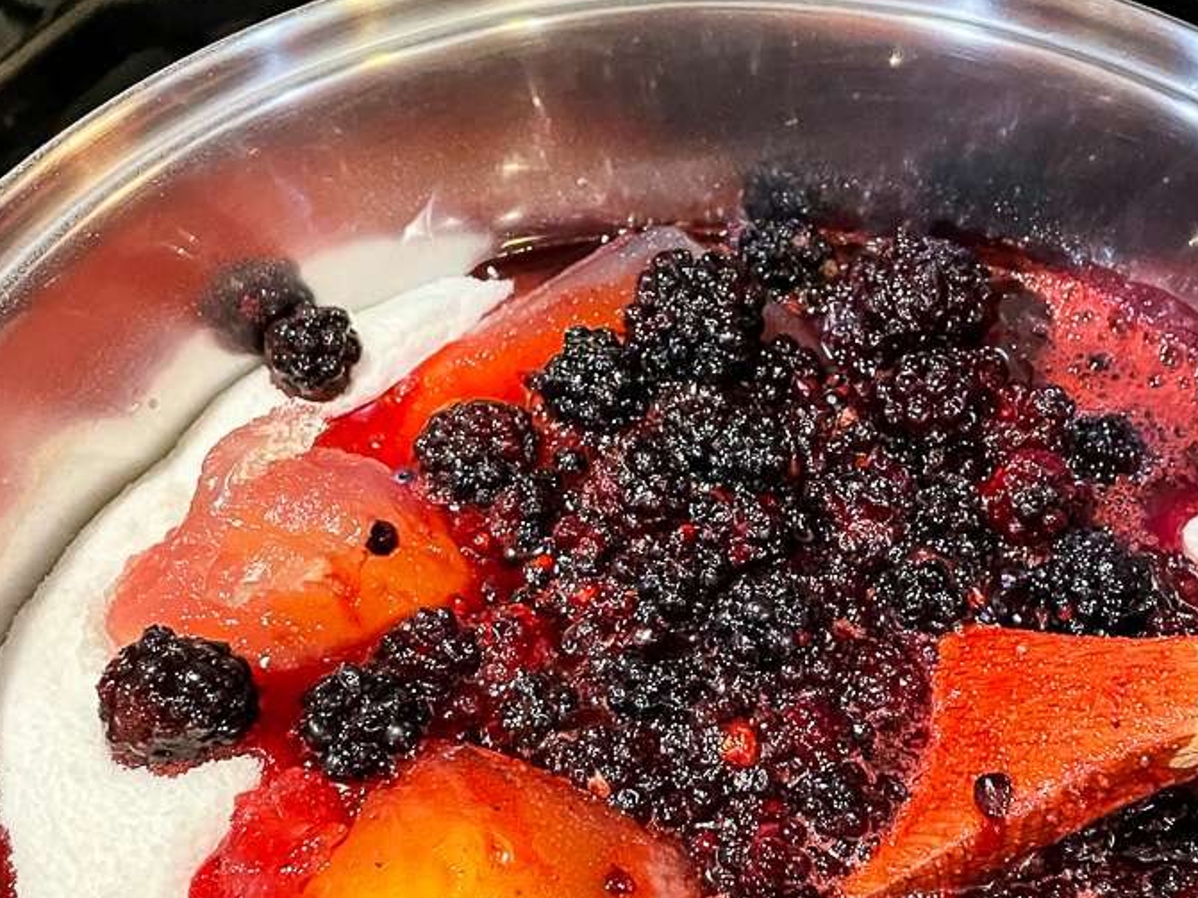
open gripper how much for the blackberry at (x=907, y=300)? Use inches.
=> To grasp the blackberry at (x=907, y=300), the gripper must open about 0.8 in.
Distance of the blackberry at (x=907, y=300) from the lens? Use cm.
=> The distance from the camera to the blackberry at (x=907, y=300) is 38.3 cm.
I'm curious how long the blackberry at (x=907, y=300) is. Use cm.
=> The actual length of the blackberry at (x=907, y=300) is close to 3.2 cm.
